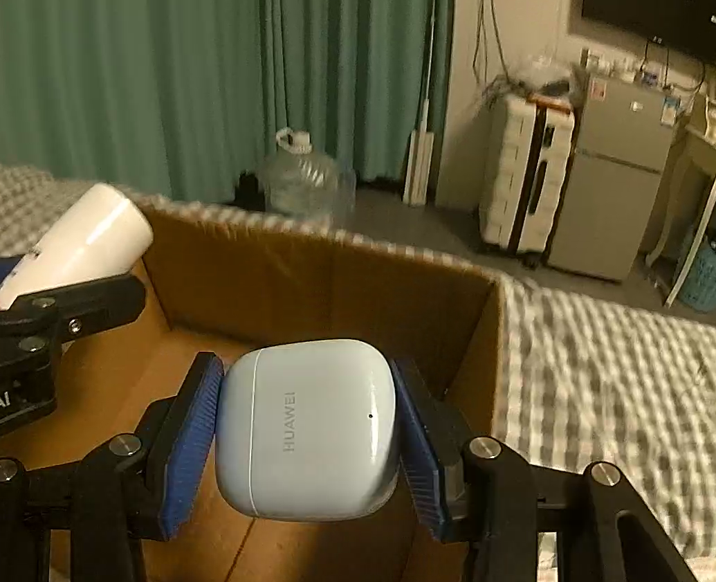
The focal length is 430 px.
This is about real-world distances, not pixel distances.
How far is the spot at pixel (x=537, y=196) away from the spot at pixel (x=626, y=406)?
Straight line: 1.33 m.
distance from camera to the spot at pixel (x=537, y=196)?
1.45 m.
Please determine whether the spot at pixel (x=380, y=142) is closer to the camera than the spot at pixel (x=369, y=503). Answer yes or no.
no
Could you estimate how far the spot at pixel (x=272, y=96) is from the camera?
Approximately 1.92 m.
